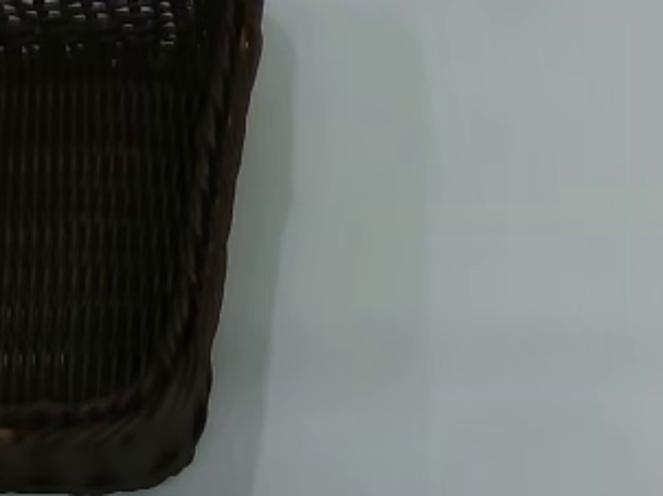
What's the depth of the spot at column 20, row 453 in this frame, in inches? 18 inches
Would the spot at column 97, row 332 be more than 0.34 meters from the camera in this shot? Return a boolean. true
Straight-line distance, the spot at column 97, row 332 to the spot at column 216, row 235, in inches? 4 inches
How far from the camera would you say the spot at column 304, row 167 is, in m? 0.60 meters
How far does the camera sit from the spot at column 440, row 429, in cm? 52 centimeters
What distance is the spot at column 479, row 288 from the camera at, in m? 0.56 meters
